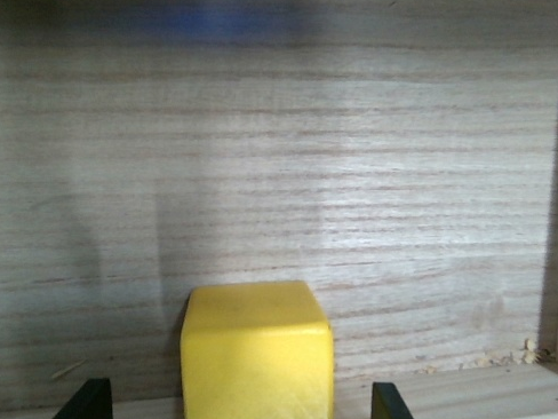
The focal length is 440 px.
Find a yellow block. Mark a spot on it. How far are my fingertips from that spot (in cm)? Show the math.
Where the fingertips would meet: pixel (245, 393), depth ≈ 16.4 cm
Yellow block: pixel (256, 369), depth ≈ 14.4 cm
Forward = object depth - fingertip depth = 14.4 - 16.4 = -2.0 cm
Right of the fingertips ≈ 0.5 cm
Down from the fingertips ≈ -1.5 cm
Distance = √(forward² + right² + down²) = √((-2.0)² + 0.5² + (-1.5)²) = 2.5 cm
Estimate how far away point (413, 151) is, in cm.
18.4
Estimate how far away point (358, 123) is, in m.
0.18
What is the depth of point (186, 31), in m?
0.17
